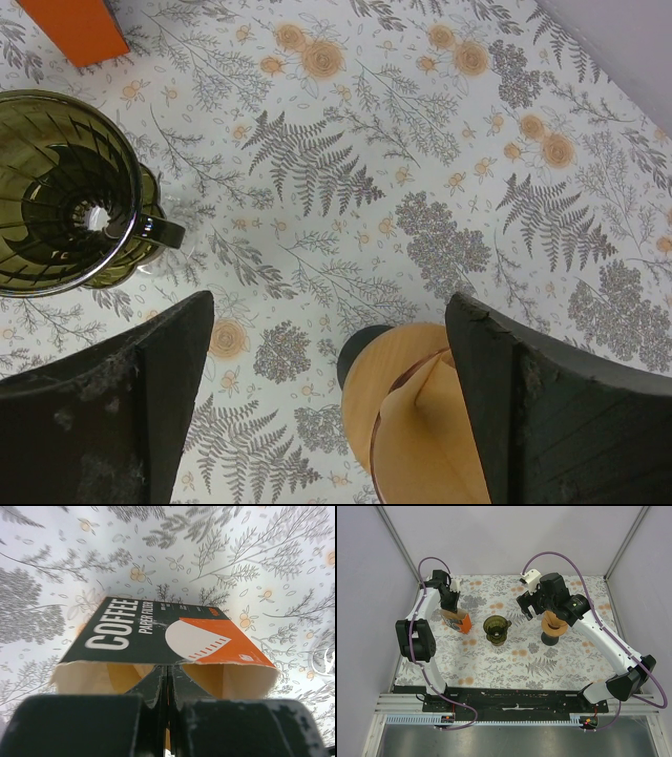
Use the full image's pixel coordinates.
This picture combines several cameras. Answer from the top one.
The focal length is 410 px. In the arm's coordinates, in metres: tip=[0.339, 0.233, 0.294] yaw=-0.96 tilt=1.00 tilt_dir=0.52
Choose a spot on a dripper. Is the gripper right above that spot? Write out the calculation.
Dripper: pixel (63, 205)
Spot straight below the gripper: (293, 299)
Offset right in the image: about -0.157 m
Offset up in the image: about 0.064 m
Image right, in the arm's axes = (cos(yaw), sin(yaw)) = (cos(-0.96), sin(-0.96)) = (0.574, -0.819)
Image up, in the arm's axes = (-sin(yaw), cos(yaw)) = (0.819, 0.574)
Move = offset right * image right + offset up * image up = -0.157 * (0.574, -0.819) + 0.064 * (0.819, 0.574) = (-0.038, 0.165) m
New position = tip + move = (0.339, 0.233) + (-0.038, 0.165) = (0.301, 0.398) m
Distance to move = sqrt((-0.038)^2 + 0.165^2) = 0.169 m
Lined up (within 0.02 m)? 0.169 >= 0.02, so no
